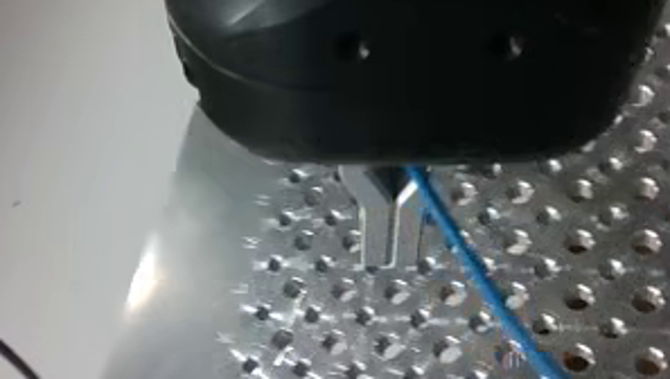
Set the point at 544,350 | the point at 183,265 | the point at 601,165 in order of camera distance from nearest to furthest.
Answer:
the point at 544,350 < the point at 601,165 < the point at 183,265

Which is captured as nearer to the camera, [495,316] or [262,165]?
[495,316]

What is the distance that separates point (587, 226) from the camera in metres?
0.232

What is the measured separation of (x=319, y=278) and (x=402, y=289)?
0.032 metres

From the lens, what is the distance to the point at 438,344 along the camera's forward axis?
229 millimetres

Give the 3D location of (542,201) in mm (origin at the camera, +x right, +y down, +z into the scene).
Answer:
(73, 4, 243)

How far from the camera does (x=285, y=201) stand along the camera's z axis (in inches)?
11.02

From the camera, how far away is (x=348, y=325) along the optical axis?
242 mm

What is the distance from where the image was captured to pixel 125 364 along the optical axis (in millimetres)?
263

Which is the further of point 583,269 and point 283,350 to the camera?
point 283,350

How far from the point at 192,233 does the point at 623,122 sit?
174 mm

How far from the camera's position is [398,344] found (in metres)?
0.234

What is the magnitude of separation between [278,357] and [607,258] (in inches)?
4.63

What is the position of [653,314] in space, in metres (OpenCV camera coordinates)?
(0.098, 0.039, 0.211)

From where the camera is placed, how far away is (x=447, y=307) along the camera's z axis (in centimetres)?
23.4

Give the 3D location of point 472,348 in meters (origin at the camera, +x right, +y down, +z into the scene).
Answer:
(0.045, 0.052, 0.224)

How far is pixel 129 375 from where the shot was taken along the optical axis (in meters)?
0.260

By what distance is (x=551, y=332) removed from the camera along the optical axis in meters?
0.218

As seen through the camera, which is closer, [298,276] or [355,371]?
[355,371]

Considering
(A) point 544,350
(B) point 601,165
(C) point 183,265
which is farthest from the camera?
(C) point 183,265

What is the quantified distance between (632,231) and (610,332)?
35 mm

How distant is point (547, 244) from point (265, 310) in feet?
0.343

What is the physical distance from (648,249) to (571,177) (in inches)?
1.42
